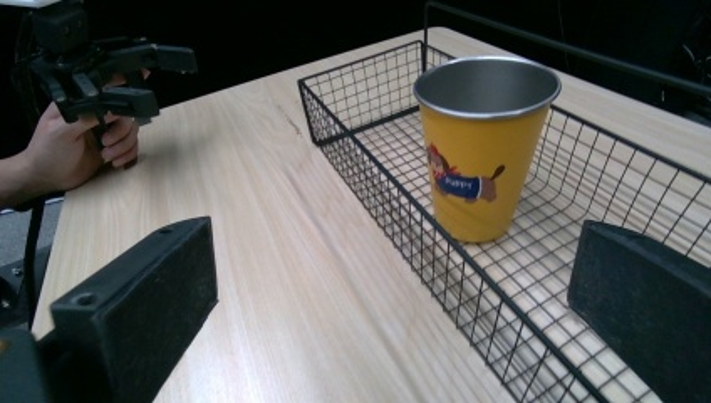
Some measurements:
Input: Estimate depth: the surface at column 114, row 79. I need it in centimetres.
Output: roughly 37.8 cm
Input: Estimate depth: the surface at column 614, row 128. I need it in centimetres.
Output: roughly 36.3 cm
Input: Estimate depth: the surface at column 396, row 88. I need it in centimetres.
Output: roughly 48.6 cm
Input: Estimate depth: the surface at column 683, row 375. I need it in centimetres.
Output: roughly 6.3 cm
Input: Estimate depth: the cup at column 482, row 141. I need it in centimetres.
Output: roughly 20.5 cm
Input: Estimate depth: the surface at column 366, row 351. I need it in centimetres.
Output: roughly 22.6 cm
Input: What's the 3D distance the cup at column 482, row 141 to the surface at column 279, row 157? I need it in centimetres.
Output: roughly 25.0 cm
